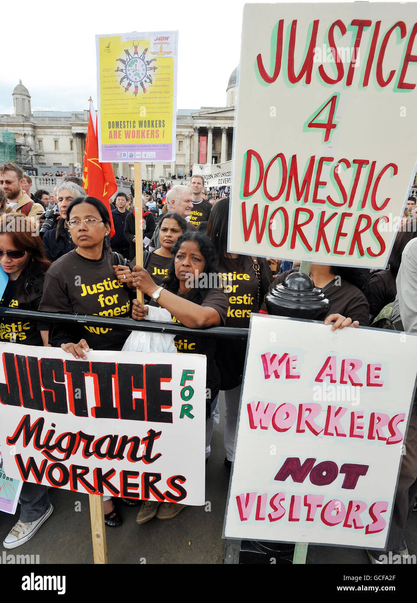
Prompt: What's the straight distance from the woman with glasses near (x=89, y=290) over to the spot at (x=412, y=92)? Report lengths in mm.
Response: roughly 1373 mm

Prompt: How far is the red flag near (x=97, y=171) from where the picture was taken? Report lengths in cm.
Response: roughly 299.5 cm

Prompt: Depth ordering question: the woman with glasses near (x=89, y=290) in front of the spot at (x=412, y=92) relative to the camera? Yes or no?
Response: no

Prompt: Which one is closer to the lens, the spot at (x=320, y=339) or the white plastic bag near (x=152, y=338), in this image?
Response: the spot at (x=320, y=339)

